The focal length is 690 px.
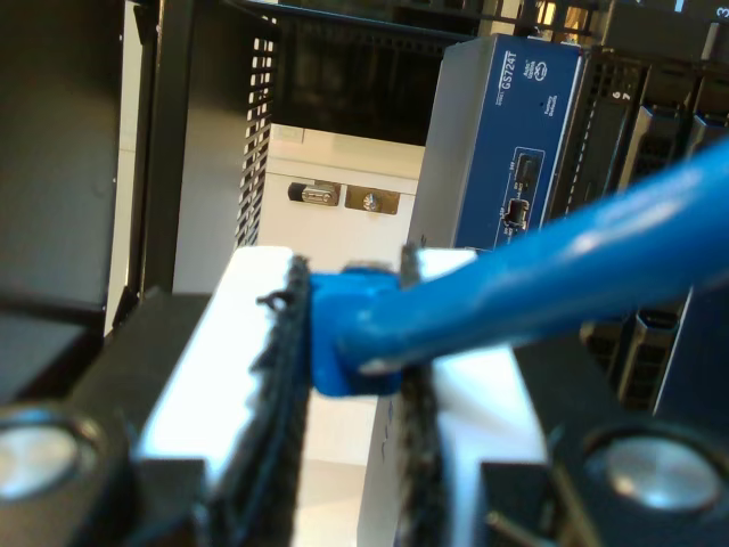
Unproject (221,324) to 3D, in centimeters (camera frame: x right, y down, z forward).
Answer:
(-1.9, 0.7, 8.6)

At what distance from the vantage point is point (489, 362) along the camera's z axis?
79mm

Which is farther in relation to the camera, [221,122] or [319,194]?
[319,194]

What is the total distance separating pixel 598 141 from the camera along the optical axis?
1.170 feet

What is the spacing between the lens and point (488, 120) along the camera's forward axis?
1.185 ft

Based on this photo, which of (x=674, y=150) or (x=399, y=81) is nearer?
(x=674, y=150)

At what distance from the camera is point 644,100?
0.347 metres

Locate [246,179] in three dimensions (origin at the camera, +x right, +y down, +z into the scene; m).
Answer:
(-0.116, -0.084, 0.637)

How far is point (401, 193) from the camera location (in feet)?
10.203

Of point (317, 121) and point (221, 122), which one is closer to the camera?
point (221, 122)

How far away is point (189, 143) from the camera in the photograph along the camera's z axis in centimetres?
38.4

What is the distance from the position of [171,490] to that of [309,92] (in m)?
2.870

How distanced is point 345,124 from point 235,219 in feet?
7.623

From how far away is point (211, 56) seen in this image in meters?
0.418

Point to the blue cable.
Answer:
(547, 286)

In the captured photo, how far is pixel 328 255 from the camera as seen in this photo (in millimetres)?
3164

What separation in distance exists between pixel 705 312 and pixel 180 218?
0.964ft

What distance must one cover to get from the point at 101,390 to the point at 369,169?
305.4 cm
